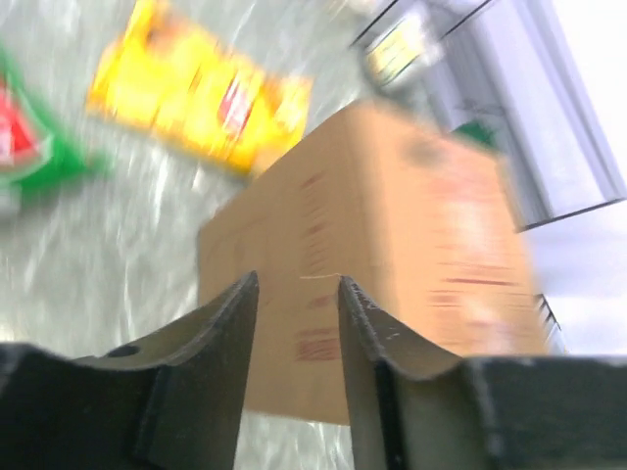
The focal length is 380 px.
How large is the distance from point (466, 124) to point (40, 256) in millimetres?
603

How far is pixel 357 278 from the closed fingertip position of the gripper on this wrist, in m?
0.075

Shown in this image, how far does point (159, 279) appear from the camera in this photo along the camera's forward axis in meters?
0.392

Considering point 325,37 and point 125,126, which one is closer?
point 125,126

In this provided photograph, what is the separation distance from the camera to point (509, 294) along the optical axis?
27.1cm

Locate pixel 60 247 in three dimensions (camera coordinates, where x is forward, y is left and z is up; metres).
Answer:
(0.350, 0.232, -0.009)

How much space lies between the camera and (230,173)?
47.8cm

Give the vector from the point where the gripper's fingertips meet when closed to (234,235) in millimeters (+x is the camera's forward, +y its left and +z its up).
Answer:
(201, 65, 19)

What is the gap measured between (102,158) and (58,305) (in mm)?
155

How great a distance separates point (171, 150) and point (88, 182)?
99mm

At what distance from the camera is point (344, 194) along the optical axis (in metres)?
0.230

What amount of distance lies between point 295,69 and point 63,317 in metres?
0.480

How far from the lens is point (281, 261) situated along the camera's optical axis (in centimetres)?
27.9

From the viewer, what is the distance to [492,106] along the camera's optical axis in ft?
2.587

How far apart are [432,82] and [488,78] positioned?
114 mm

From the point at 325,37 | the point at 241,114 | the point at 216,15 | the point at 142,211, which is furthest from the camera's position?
the point at 325,37

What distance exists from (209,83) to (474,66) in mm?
586

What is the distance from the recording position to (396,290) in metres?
0.205

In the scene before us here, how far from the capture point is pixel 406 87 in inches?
30.51

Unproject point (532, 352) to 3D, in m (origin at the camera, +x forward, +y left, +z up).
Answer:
(0.266, -0.154, -0.080)

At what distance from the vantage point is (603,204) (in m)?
0.708

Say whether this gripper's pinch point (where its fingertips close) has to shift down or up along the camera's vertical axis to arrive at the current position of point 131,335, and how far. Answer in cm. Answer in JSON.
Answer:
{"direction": "down", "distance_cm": 7.6}

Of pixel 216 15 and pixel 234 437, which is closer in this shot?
pixel 234 437

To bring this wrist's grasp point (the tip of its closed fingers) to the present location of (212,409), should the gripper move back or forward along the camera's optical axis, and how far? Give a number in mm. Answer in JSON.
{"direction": "back", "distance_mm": 65}

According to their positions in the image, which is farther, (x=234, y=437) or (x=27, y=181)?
(x=27, y=181)

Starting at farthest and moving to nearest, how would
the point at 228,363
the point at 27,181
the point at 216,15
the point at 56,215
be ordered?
the point at 216,15, the point at 56,215, the point at 27,181, the point at 228,363

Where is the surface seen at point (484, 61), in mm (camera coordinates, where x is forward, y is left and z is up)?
(770, -349, 358)
